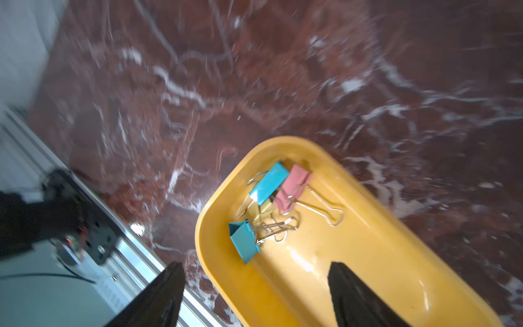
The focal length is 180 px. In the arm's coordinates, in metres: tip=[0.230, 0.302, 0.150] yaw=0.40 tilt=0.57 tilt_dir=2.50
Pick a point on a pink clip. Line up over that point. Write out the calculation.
Pink clip: pixel (298, 178)
Going straight down, the gripper lands at: (290, 211)
Error right in the picture ≈ 0.012 m
Error up in the picture ≈ 0.038 m
Picture right, in the arm's axes = (cos(yaw), sin(yaw)) = (cos(0.40), sin(0.40)) = (0.921, 0.389)
Picture up, in the arm's axes = (-sin(yaw), cos(yaw)) = (-0.389, 0.921)
Move = error right · picture right + error up · picture up = 0.012 · (0.921, 0.389) + 0.038 · (-0.389, 0.921) = (-0.004, 0.040) m
New position = tip + move = (0.230, 0.302) + (-0.004, 0.040) = (0.226, 0.342) m
Length of the move = √((-0.004)² + 0.040²) = 0.040 m
Lined up already (within 0.02 m)? 0.040 ≥ 0.02, so no
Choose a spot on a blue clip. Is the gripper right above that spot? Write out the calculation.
Blue clip: pixel (276, 175)
Going straight down, the gripper lands at: (290, 211)
Error right in the picture ≈ -0.013 m
Error up in the picture ≈ 0.041 m
Picture right, in the arm's axes = (cos(yaw), sin(yaw)) = (cos(0.40), sin(0.40)) = (0.921, 0.389)
Picture up, in the arm's axes = (-sin(yaw), cos(yaw)) = (-0.389, 0.921)
Move = error right · picture right + error up · picture up = -0.013 · (0.921, 0.389) + 0.041 · (-0.389, 0.921) = (-0.028, 0.033) m
New position = tip + move = (0.230, 0.302) + (-0.028, 0.033) = (0.202, 0.335) m
Length of the move = √((-0.028)² + 0.033²) = 0.043 m
Lined up (within 0.02 m)? 0.043 ≥ 0.02, so no
